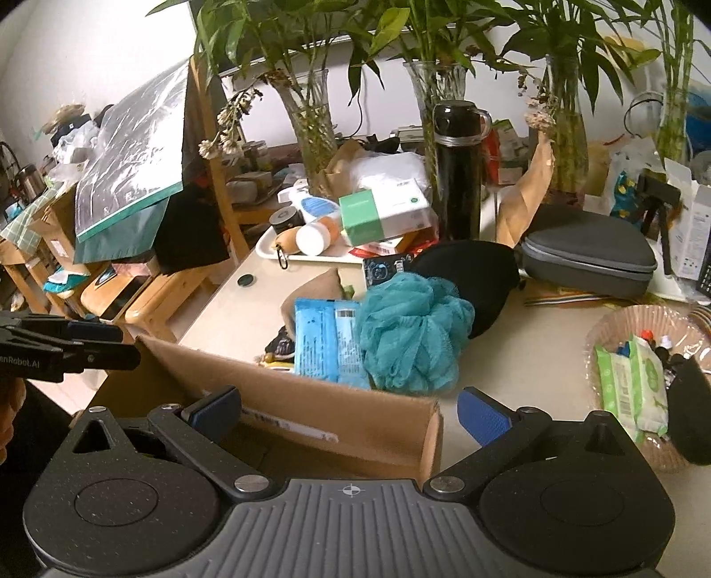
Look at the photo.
### Is it the point at (312, 27) or the point at (466, 97) that's closer to the camera?
The point at (312, 27).

### Work out how far the black soft cap is from the camera's viewpoint.
About 34.8 cm.

### Check whether the distance from the camera to the blue wipes packet is below 60 cm.
Yes.

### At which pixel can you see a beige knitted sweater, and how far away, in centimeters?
Not found.

### Locate an open cardboard box and estimate the distance from the camera (centimeters).
(310, 414), 21.4 cm

